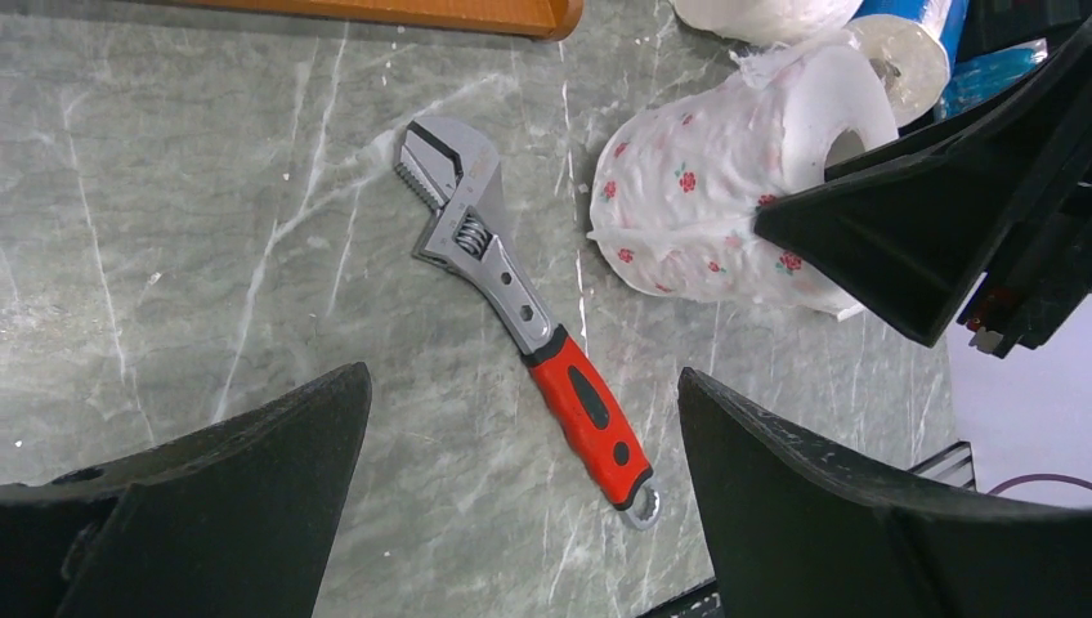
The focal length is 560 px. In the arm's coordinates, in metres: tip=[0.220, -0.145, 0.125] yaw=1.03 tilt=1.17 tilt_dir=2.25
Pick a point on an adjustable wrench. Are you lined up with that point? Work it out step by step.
Adjustable wrench: at (448, 160)
Spot straight below the gripper: (361, 384)
Offset right in the picture ≈ 0.027 m
Offset up in the picture ≈ 0.103 m
Picture right, in the arm's axes = (cos(yaw), sin(yaw)) = (cos(1.03), sin(1.03)) = (0.515, 0.857)
Picture up, in the arm's axes = (-sin(yaw), cos(yaw)) = (-0.857, 0.515)
Move = offset right × picture right + offset up × picture up = 0.027 × (0.515, 0.857) + 0.103 × (-0.857, 0.515) = (-0.074, 0.076) m
Target = tip + move = (0.220, -0.145) + (-0.074, 0.076) = (0.146, -0.069) m
Length of the move = √((-0.074)² + 0.076²) = 0.106 m
Lined up (within 0.02 m)? 0.106 ≥ 0.02, so no
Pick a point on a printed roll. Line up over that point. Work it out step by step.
Printed roll: at (715, 153)
Spot straight below the gripper: (361, 384)
Offset right in the picture ≈ 0.111 m
Offset up in the picture ≈ 0.101 m
Picture right, in the arm's axes = (cos(yaw), sin(yaw)) = (cos(1.03), sin(1.03)) = (0.515, 0.857)
Picture up, in the arm's axes = (-sin(yaw), cos(yaw)) = (-0.857, 0.515)
Move = offset right × picture right + offset up × picture up = 0.111 × (0.515, 0.857) + 0.101 × (-0.857, 0.515) = (-0.029, 0.147) m
Target = tip + move = (0.220, -0.145) + (-0.029, 0.147) = (0.191, 0.002) m
Length of the move = √((-0.029)² + 0.147²) = 0.150 m
Lined up before moving (within 0.02 m)? 0.150 ≥ 0.02, so no
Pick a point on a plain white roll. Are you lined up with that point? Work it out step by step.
Plain white roll: at (783, 28)
Spot straight below the gripper: (361, 384)
Offset right in the picture ≈ 0.251 m
Offset up in the picture ≈ 0.248 m
Picture right, in the arm's axes = (cos(yaw), sin(yaw)) = (cos(1.03), sin(1.03)) = (0.515, 0.857)
Picture up, in the arm's axes = (-sin(yaw), cos(yaw)) = (-0.857, 0.515)
Move = offset right × picture right + offset up × picture up = 0.251 × (0.515, 0.857) + 0.248 × (-0.857, 0.515) = (-0.083, 0.343) m
Target = tip + move = (0.220, -0.145) + (-0.083, 0.343) = (0.137, 0.198) m
Length of the move = √((-0.083)² + 0.343²) = 0.353 m
Lined up (within 0.02 m)? 0.353 ≥ 0.02, so no
